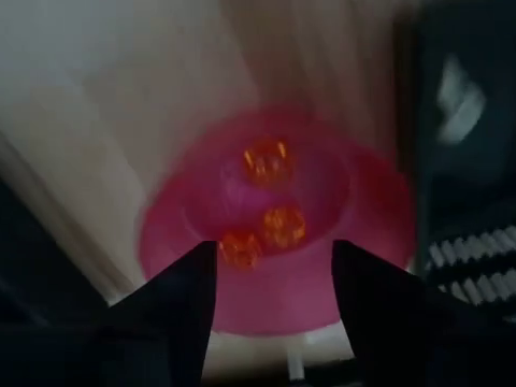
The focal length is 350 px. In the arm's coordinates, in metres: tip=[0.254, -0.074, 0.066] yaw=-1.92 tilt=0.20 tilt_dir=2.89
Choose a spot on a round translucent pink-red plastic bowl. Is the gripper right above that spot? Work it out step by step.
Round translucent pink-red plastic bowl: pixel (204, 194)
Spot straight below the gripper: (256, 157)
Offset right in the image ≈ -0.025 m
Offset up in the image ≈ -0.021 m
Image right, in the arm's axes = (cos(yaw), sin(yaw)) = (cos(-1.92), sin(-1.92)) = (-0.342, -0.940)
Image up, in the arm's axes = (-sin(yaw), cos(yaw)) = (0.940, -0.342)
Move = offset right · image right + offset up · image up = -0.025 · (-0.342, -0.940) + (-0.021) · (0.940, -0.342) = (-0.011, 0.031) m
Target = tip + move = (0.254, -0.074) + (-0.011, 0.031) = (0.243, -0.043) m
Distance to move = √((-0.011)² + 0.031²) = 0.033 m
Lined up (within 0.02 m)? 0.033 ≥ 0.02, so no
